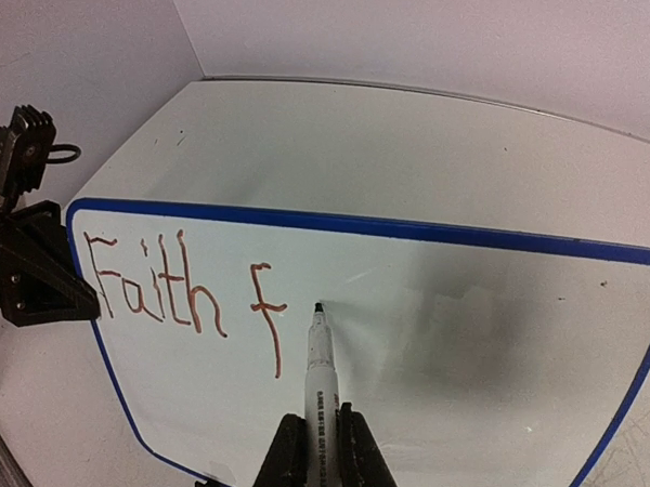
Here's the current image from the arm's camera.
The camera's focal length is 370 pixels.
> closer to camera: the surface at 459,374 or the marker seen at 319,377?
the marker seen at 319,377
> The surface at 459,374 is how far from the marker seen at 319,377, in millimetres? A rough figure will do.
64 mm
> distance from camera to the surface at 576,123, in millimetres? A rough figure will do.
424 mm
> I need the actual distance from the surface at 576,123 to the surface at 195,161, not the on-screen one. Answer in millimetres. A rough figure will do.
558 mm
